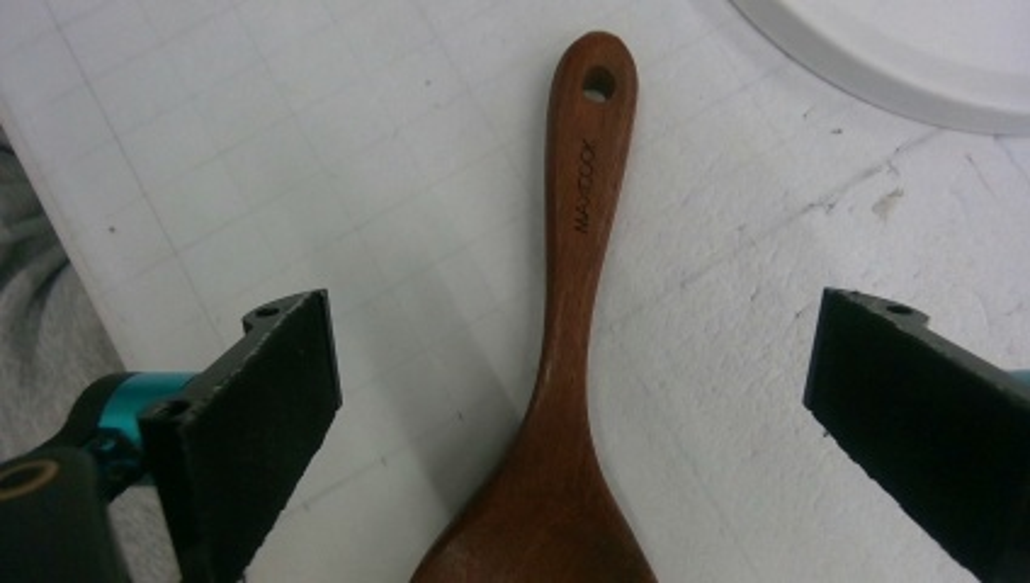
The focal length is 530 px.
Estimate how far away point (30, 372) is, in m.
0.212
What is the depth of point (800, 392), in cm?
14.3
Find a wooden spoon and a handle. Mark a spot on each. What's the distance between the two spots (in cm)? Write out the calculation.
Wooden spoon: pixel (542, 528), depth ≈ 12.8 cm
Handle: pixel (591, 110), depth ≈ 13.9 cm
Gap across the image ≈ 10.6 cm
Depth gap = 13.9 − 12.8 = 1.1 cm
Total distance = √(gap across the image² + depth gap²) = √(10.6² + 1.1²) = 10.7 cm
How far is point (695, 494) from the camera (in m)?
0.139
